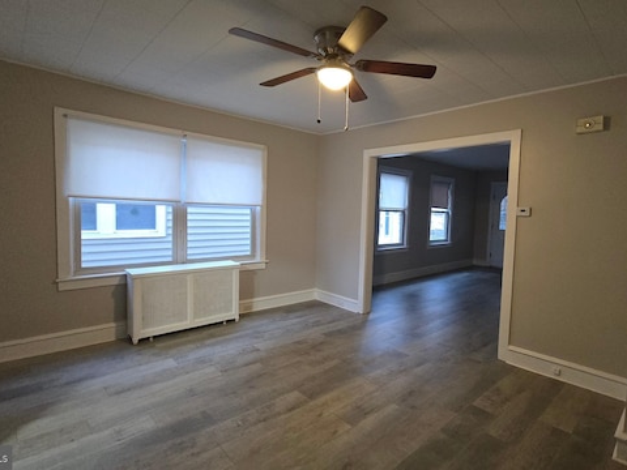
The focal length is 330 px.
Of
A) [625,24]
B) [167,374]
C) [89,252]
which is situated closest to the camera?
[625,24]

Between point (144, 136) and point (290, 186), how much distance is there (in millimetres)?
1850

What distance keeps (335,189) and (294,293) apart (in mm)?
1627

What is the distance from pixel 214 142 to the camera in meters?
4.13

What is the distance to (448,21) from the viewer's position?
180 cm

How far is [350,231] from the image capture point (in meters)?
4.60

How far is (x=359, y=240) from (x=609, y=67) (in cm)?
305

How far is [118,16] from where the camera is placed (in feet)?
7.02

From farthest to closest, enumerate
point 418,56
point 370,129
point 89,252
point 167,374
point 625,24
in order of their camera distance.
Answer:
1. point 370,129
2. point 89,252
3. point 167,374
4. point 418,56
5. point 625,24

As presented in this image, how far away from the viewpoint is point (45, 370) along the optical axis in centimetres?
300

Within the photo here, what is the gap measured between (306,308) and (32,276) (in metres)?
2.84

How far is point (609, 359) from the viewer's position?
233 cm

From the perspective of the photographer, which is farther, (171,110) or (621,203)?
(171,110)

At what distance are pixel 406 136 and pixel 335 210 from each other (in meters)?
1.51

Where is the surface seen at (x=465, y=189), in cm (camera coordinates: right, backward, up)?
(390, -798, 115)

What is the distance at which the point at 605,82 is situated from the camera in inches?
90.6

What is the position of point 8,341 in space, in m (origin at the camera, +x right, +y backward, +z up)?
(-2.57, -3.18, -0.91)

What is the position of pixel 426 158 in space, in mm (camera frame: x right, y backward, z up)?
(2399, -6676, 1608)

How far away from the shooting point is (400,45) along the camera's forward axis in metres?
2.11

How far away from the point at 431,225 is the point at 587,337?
495cm

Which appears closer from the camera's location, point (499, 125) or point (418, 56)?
point (418, 56)

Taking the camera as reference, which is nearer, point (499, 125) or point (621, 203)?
point (621, 203)

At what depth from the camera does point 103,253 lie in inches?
142
